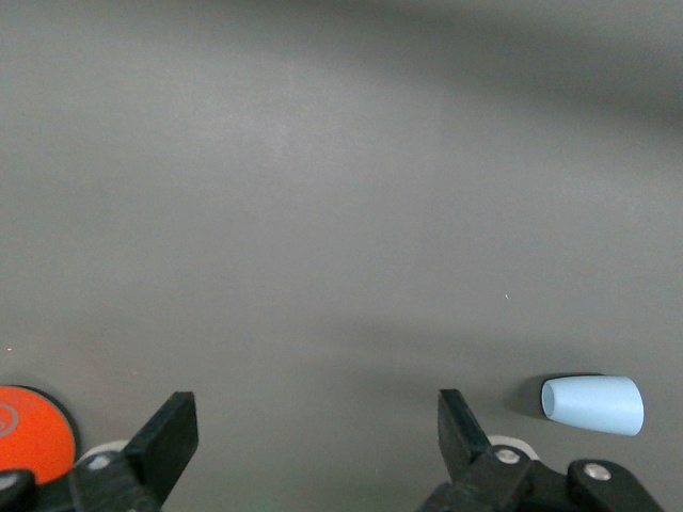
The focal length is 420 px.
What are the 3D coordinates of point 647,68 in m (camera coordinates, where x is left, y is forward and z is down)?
(-0.407, 0.552, -0.258)

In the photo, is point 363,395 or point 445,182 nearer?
point 445,182

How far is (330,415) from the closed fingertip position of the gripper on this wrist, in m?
0.481

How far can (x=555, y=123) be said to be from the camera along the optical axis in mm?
561

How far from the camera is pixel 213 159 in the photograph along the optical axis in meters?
0.566

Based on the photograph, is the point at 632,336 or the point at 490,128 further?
the point at 632,336

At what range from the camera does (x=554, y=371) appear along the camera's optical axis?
1.996 ft

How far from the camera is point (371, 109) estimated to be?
21.96 inches

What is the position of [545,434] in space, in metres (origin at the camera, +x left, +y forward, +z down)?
(-0.305, 0.622, 0.264)

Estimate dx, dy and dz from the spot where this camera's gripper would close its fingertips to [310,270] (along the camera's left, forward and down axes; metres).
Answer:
(0.039, 0.422, -0.048)

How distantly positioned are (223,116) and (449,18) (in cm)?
32.9

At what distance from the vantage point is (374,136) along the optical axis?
56.2cm

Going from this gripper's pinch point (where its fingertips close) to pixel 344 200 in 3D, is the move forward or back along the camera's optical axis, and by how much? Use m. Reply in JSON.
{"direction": "forward", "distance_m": 0.409}

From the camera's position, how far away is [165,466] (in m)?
0.125

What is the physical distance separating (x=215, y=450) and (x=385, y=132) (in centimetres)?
53.0

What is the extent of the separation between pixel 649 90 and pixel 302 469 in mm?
731

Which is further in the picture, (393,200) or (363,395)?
(363,395)

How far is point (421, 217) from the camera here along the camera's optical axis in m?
0.577

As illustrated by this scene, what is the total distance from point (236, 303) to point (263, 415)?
174mm

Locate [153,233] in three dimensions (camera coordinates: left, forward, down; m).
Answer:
(0.270, 0.579, -0.039)

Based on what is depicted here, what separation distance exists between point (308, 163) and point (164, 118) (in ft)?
0.671

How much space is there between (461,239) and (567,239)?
151 mm

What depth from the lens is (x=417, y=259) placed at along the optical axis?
584 mm

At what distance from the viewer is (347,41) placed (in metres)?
0.546

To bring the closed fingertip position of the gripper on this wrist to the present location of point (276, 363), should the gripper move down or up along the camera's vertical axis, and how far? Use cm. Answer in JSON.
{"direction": "down", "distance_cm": 8.8}
